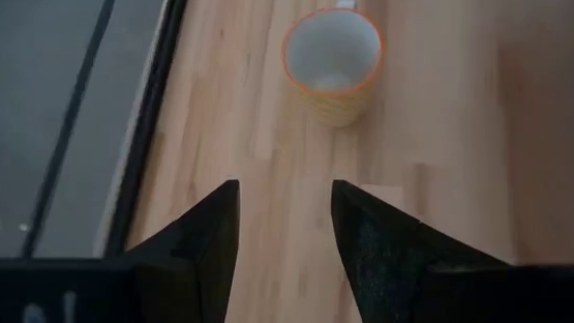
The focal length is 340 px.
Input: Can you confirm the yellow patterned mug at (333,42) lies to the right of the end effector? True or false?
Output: true
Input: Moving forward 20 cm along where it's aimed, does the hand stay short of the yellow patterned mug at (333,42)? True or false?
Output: true
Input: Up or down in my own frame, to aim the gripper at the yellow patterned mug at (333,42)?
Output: up
